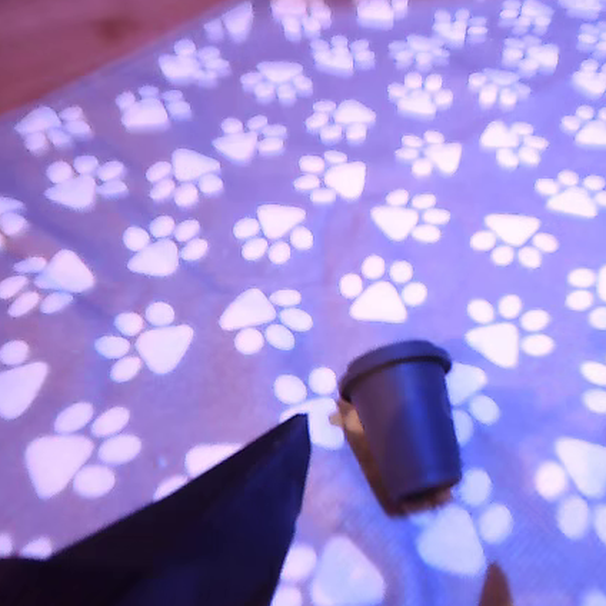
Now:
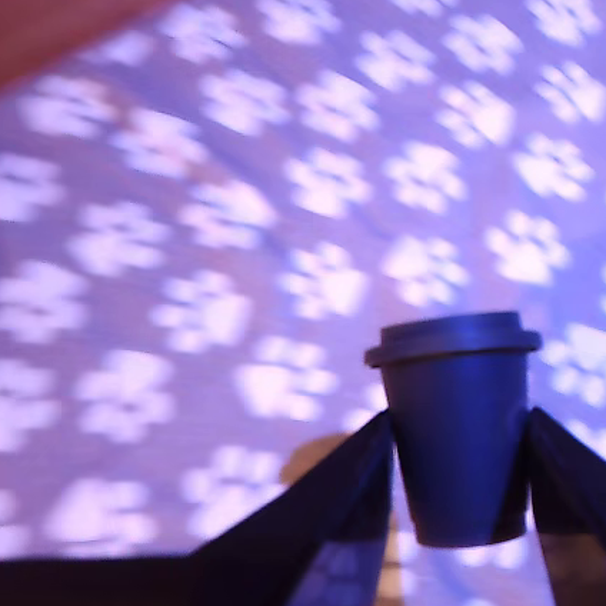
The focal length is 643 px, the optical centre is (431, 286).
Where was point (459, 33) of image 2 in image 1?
[319, 114]
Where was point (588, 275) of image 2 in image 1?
[449, 310]
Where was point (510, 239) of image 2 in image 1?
[364, 282]
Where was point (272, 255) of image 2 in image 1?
[94, 320]
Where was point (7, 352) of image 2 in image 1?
out of view
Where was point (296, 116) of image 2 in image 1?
[139, 190]
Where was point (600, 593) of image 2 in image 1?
on the gripper
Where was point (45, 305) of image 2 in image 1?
out of view
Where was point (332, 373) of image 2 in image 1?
[134, 438]
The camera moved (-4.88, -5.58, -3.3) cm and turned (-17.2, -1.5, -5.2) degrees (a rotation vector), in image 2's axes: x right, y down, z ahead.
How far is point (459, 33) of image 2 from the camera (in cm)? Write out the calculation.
Same point in image 1: (319, 114)
Lens distortion: small
Without the rotation = (319, 114) rotated by (17.2, 1.5, 5.2) degrees = (349, -128)
Parallax in y = -128 - 33 = -161 px
Pixels from centre = -128 - 286 = -414 px
Depth = (focal length * move down - pixels from centre * move ahead) / parallax = (643 * (-5.58) - (-414) * (-3.3)) / (-161) = (-3587.94 - 1366.2) / (-161) = -4954.14 / (-161) = 30.8 cm
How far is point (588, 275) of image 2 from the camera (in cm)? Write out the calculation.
Same point in image 1: (449, 310)
Lens distortion: small
Without the rotation = (449, 310) rotated by (17.2, 1.5, 5.2) degrees = (474, 116)
Parallax in y = 116 - 275 = -159 px
Pixels from centre = 116 - 286 = -170 px
Depth = (focal length * move down - pixels from centre * move ahead) / parallax = (643 * (-5.58) - (-170) * (-3.3)) / (-159) = (-3587.94 - 561) / (-159) = -4148.94 / (-159) = 26.1 cm
